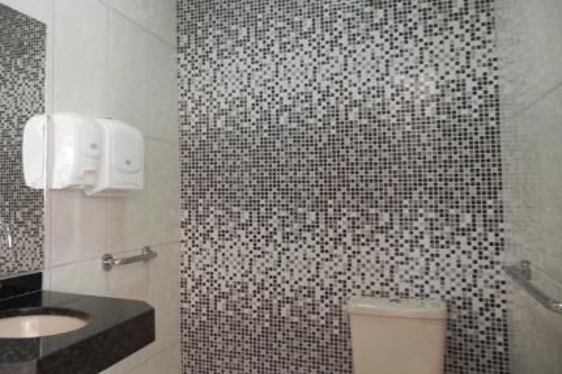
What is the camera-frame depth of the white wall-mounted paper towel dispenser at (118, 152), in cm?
164.3
